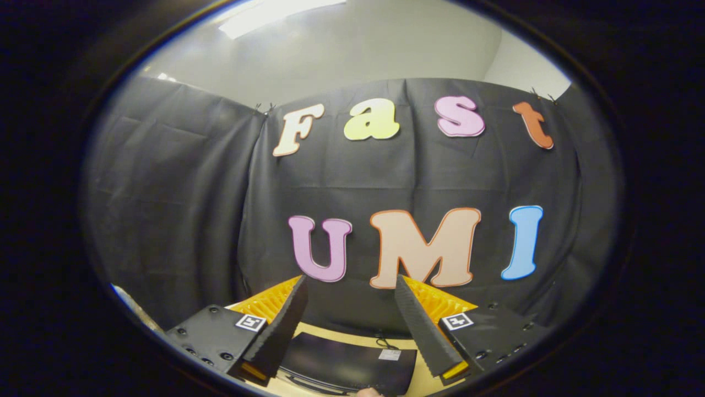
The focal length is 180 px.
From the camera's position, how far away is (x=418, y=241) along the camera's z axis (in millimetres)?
530

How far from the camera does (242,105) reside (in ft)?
2.651

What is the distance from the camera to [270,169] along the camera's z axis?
2.717 ft

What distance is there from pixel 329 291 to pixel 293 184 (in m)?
0.539

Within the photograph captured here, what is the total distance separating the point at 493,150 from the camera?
47.0cm

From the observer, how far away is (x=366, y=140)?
2.117 ft

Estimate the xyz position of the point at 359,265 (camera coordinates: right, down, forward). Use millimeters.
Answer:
(9, 241, 605)

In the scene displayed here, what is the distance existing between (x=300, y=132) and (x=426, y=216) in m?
0.714

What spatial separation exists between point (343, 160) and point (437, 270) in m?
0.562

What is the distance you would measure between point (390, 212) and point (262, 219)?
0.612 m

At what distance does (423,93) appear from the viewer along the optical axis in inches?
23.11

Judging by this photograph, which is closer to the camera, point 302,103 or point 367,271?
point 367,271

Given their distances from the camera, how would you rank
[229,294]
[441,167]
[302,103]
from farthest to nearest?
1. [302,103]
2. [229,294]
3. [441,167]

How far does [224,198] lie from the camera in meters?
0.744

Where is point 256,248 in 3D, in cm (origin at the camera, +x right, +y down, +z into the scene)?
(-49.5, 24.2, 77.7)

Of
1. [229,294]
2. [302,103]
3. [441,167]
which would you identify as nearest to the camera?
[441,167]

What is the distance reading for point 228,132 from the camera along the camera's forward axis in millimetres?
748

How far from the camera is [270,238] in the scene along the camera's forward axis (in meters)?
0.769

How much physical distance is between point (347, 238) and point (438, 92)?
783mm

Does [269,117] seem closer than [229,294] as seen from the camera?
No

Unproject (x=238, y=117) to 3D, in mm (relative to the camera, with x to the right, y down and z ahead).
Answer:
(-717, -613, 794)

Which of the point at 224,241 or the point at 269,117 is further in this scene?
the point at 269,117

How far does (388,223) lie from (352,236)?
0.462ft
